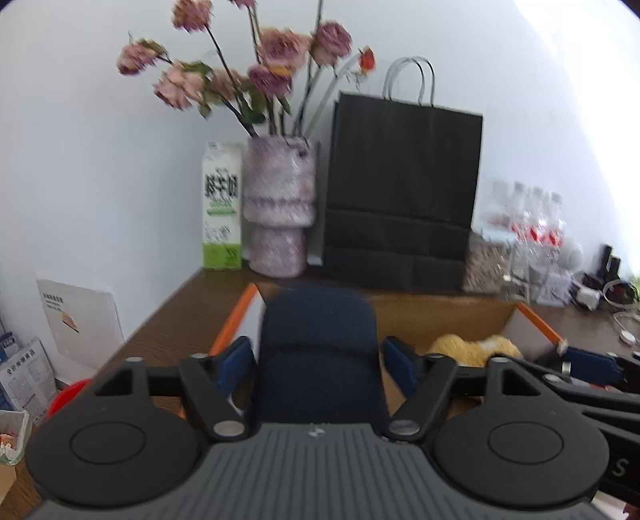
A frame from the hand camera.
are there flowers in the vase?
yes, there are

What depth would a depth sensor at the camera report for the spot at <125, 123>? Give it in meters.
Its depth is about 0.547 meters.

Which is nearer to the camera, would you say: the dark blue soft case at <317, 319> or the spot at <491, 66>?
The dark blue soft case at <317, 319>, it seems.

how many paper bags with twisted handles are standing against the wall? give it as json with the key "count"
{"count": 1}

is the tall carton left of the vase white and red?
no, it's white and green

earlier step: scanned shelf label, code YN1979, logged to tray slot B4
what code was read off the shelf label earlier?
YN1979

